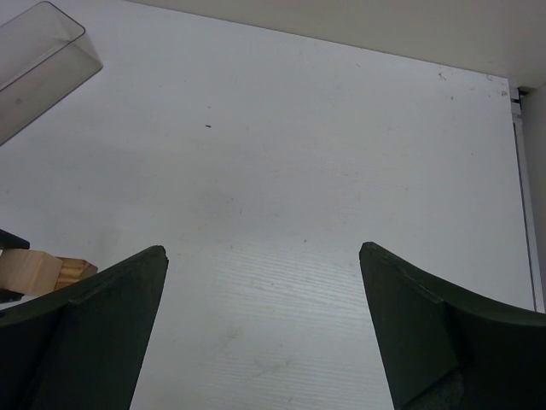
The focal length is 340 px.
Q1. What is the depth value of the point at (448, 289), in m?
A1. 0.091 m.

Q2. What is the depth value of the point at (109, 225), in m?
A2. 0.389 m.

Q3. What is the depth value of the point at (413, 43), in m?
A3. 0.495 m.

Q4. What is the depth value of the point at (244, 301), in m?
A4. 0.372 m.

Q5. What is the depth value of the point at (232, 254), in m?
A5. 0.390 m.

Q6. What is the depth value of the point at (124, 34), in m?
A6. 0.491 m.

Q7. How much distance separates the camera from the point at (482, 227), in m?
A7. Somewhere near 0.431 m.

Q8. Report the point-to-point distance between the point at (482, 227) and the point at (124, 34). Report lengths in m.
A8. About 0.566 m, straight-line.

